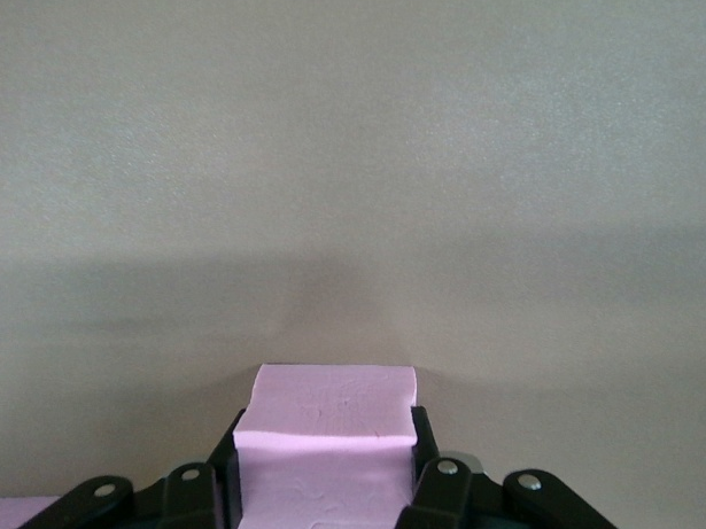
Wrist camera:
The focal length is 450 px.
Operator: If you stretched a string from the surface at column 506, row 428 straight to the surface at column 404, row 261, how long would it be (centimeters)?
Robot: I get 8.4 centimeters.
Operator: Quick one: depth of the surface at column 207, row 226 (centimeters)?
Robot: Depth: 17.5 centimeters.
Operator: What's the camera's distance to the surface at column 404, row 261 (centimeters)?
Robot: I'd say 17.6 centimeters.
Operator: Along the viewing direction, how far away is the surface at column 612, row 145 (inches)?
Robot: Estimated at 6.6 inches.
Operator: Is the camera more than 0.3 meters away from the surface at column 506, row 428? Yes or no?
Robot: no
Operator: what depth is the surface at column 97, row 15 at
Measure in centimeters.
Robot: 16.8 centimeters.
